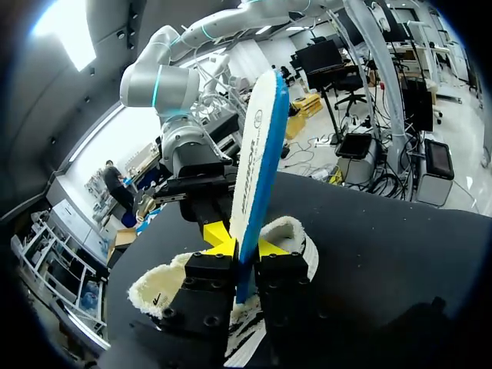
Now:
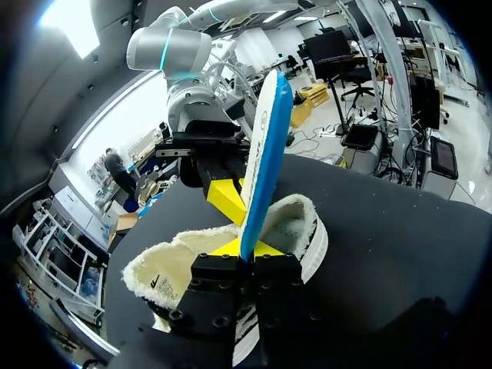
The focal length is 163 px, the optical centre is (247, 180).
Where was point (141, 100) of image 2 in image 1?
[137, 114]
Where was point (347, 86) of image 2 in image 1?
[339, 95]
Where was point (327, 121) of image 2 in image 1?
[321, 131]
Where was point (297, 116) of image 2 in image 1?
[291, 128]
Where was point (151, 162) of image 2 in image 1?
[147, 177]
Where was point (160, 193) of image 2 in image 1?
[157, 209]
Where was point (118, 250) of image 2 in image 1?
[118, 266]
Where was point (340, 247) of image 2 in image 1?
[330, 263]
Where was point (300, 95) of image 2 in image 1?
[294, 106]
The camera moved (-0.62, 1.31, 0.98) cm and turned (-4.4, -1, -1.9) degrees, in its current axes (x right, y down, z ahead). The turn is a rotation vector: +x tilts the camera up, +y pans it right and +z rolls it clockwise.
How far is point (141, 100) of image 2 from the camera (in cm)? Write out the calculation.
In image 1: (137, 114)
Lens distortion: too large to triangulate
Depth ~ 335.7 cm
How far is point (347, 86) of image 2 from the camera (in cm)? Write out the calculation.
In image 1: (339, 95)
Lens distortion: too large to triangulate
Depth ~ 208.4 cm
